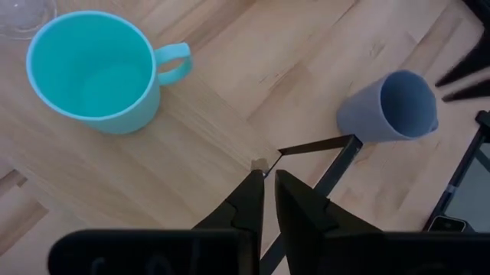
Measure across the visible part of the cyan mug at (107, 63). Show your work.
Actual size ≈ 8.7 cm
Opposite edges: (84, 123), (124, 20)
Size in the image = sqrt((124 - 84)^2 + (123 - 20)^2) = 110 px
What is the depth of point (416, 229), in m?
0.409
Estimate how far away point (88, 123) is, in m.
0.187
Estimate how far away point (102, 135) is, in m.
0.264
